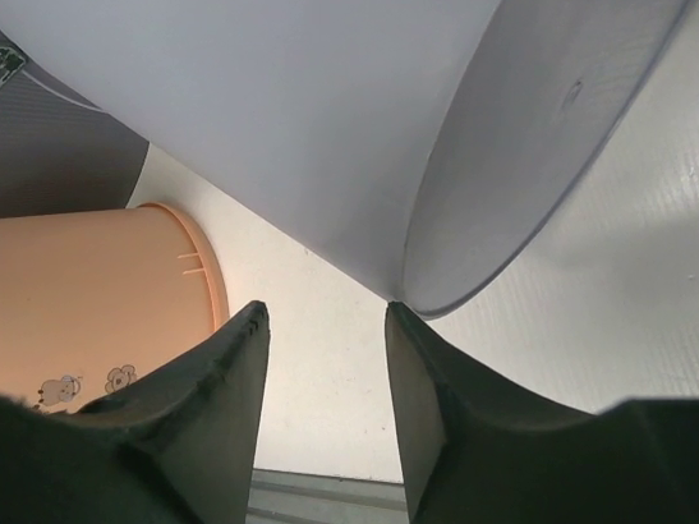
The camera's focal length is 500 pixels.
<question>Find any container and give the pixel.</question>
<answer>(306, 84)</answer>
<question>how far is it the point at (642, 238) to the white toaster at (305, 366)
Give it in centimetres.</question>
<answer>I don't see the white toaster anywhere in the frame.</answer>
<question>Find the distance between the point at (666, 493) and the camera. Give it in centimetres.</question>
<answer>3.3 centimeters</answer>
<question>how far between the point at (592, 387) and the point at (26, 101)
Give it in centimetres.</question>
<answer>52.8 centimeters</answer>
